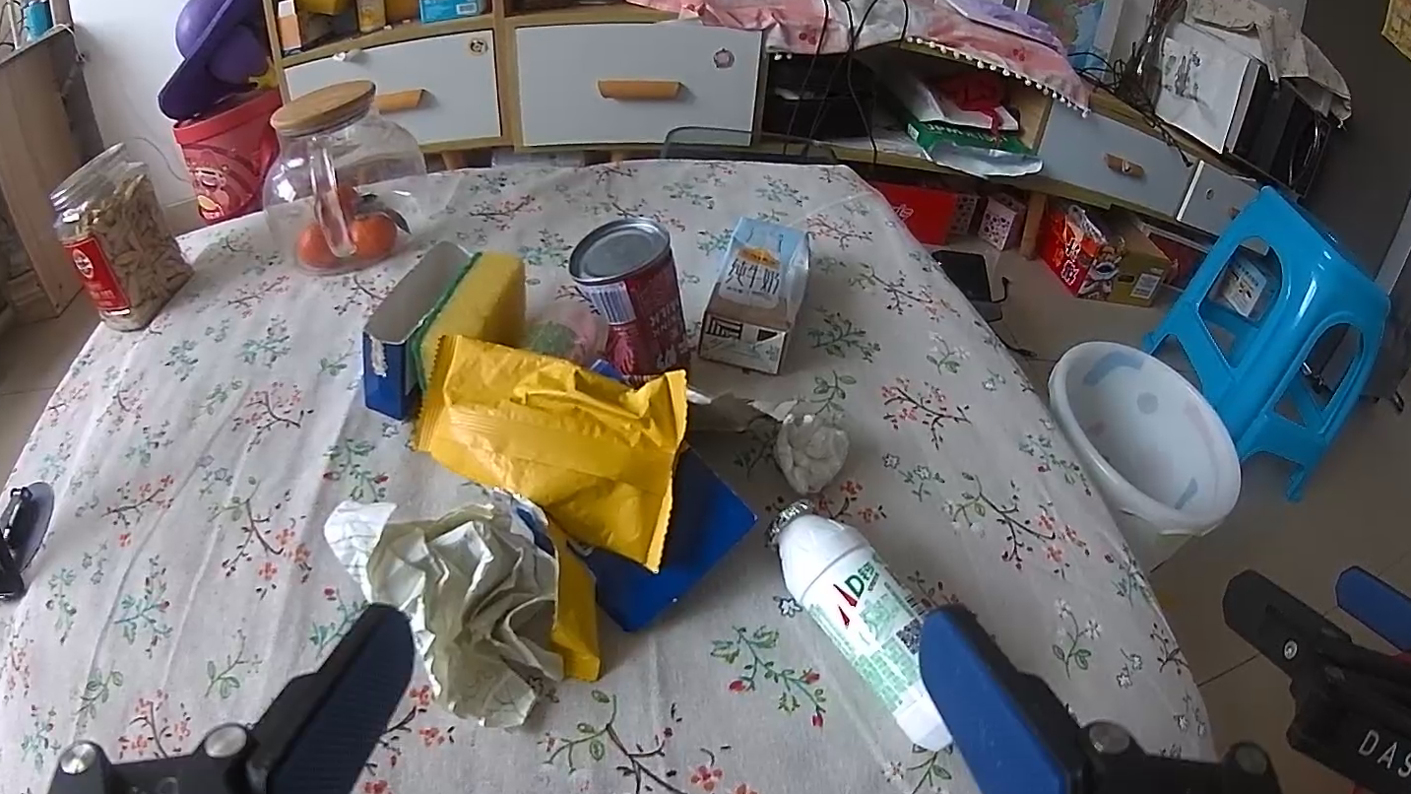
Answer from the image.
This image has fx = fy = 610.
Moving the small paper wad over to the crumpled paper located at (481, 601) requires a horizontal shift in the frame to the left.
If the robot picked up the small paper wad, it would carry it to the yellow bag located at (559, 443) by moving it to the left in the frame.
the milk carton located at (758, 296) is the destination; in depth from the camera, the white bottle goes farther
Toward the milk carton located at (758, 296), the crumpled paper located at (481, 601) must move in the image in this vertical direction: up.
